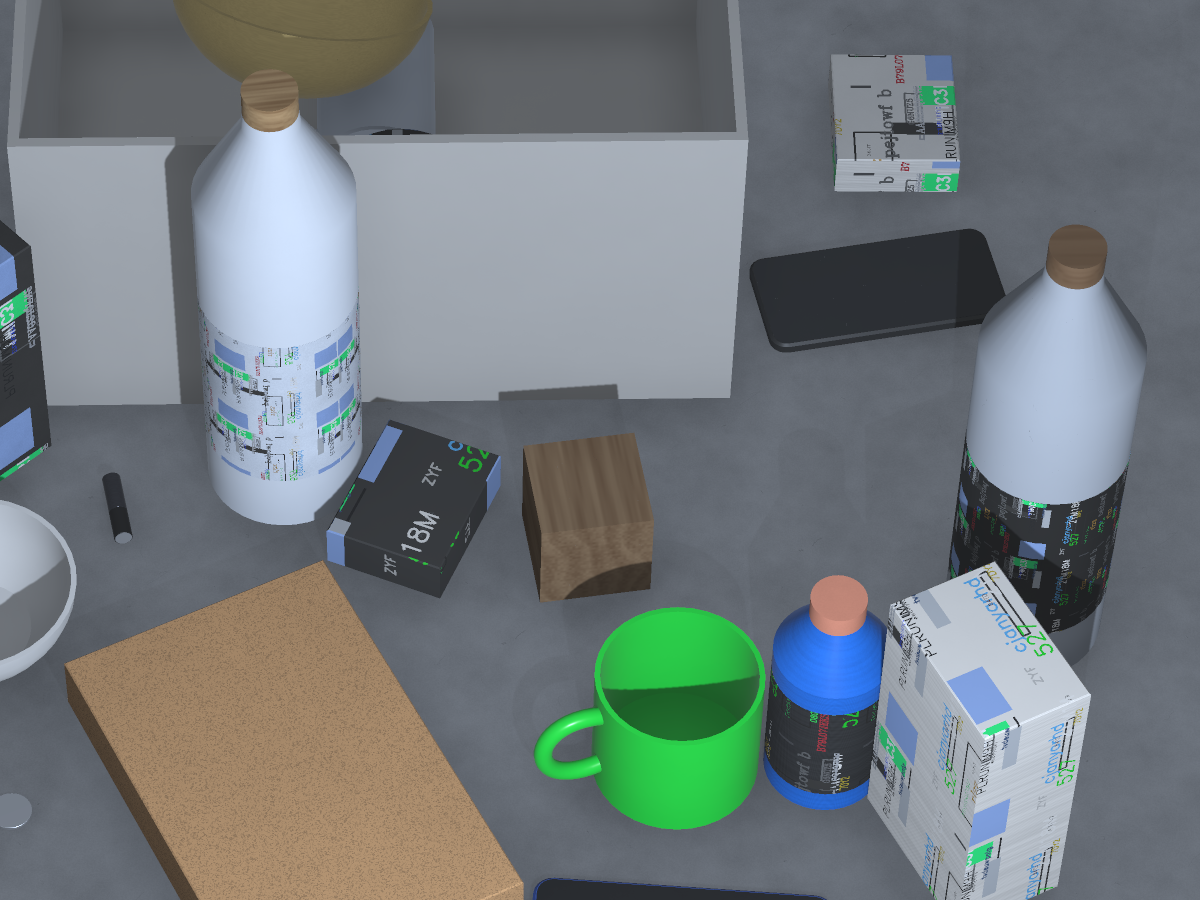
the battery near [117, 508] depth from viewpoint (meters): 2.70
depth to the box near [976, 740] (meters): 2.43
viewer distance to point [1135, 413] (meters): 2.52
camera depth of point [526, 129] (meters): 2.90
